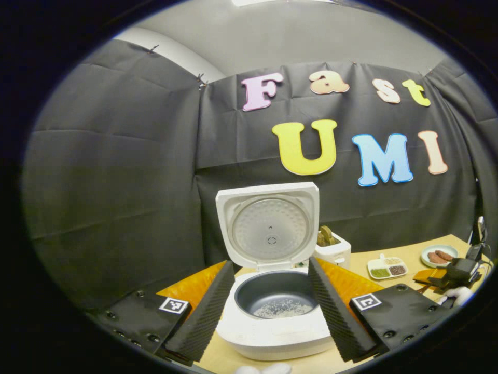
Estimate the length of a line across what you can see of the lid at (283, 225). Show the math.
Real size ≈ 26.0 cm
Opposite edges: (221, 232), (318, 222)
Size in pixels = √((318 - 221)² + (232 - 222)²) = 98 px
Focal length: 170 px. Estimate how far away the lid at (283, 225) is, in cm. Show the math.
Distance from the camera = focal length × real size / size in pixels = 170 × 26.0 / 98 = 45.1 cm
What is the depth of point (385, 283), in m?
0.389
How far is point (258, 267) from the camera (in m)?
0.453
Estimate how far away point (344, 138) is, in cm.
81.5
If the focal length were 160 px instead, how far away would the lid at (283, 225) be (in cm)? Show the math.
Distance from the camera = focal length × real size / size in pixels = 160 × 26.0 / 98 = 42.4 cm
